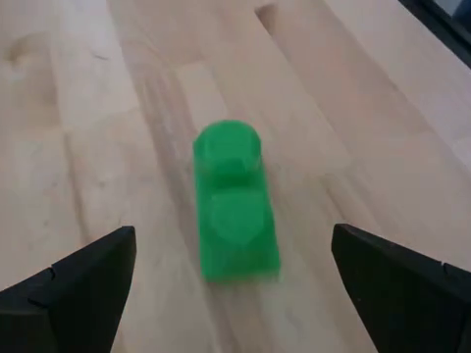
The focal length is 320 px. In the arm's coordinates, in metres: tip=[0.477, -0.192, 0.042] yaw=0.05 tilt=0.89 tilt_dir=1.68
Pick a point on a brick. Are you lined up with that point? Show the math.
Brick: at (232, 210)
Where the gripper would land if lowered vertically: (232, 245)
Gap right in the picture ≈ 0.001 m
Gap up in the picture ≈ 0.014 m
Picture right, in the arm's axes = (cos(yaw), sin(yaw)) = (cos(0.05), sin(0.05)) = (0.999, 0.050)
Picture up, in the arm's axes = (-sin(yaw), cos(yaw)) = (-0.050, 0.999)
Move = gap right × picture right + gap up × picture up = 0.001 × (0.999, 0.050) + 0.014 × (-0.050, 0.999) = (0.000, 0.014) m
Goal = tip + move = (0.477, -0.192) + (0.000, 0.014) = (0.477, -0.178) m
Distance to move = √(0.000² + 0.014²) = 0.014 m
Lined up (within 0.02 m)? 0.014 < 0.02, so yes
